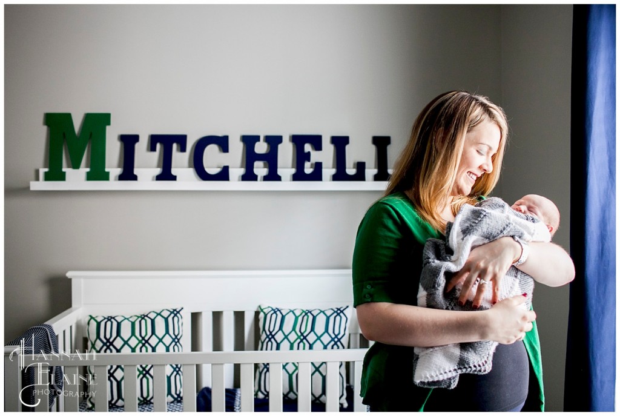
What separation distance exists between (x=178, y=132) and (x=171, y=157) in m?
0.12

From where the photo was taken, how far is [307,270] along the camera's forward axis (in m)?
2.21

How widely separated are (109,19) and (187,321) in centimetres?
136

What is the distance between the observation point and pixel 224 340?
7.15 ft

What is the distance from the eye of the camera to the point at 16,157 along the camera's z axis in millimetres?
2199

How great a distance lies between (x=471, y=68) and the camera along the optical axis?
2268 millimetres

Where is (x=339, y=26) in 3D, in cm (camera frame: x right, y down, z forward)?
(13, -81, 225)

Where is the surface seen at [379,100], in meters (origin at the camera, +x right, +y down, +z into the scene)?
(0.31, -0.48, 2.26)

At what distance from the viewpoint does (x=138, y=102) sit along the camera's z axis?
7.26ft

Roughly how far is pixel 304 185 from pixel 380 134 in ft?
1.39

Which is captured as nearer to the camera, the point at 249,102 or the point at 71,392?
the point at 71,392

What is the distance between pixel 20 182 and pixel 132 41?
79 cm

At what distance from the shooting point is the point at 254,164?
223 centimetres

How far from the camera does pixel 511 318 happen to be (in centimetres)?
86

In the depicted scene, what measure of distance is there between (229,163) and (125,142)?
460mm

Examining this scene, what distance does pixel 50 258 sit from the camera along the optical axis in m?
2.23

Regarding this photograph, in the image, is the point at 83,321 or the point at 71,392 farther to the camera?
the point at 83,321

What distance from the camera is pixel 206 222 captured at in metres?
2.25

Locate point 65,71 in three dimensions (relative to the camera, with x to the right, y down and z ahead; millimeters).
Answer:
(-1068, -597, 2205)

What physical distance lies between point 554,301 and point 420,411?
114cm
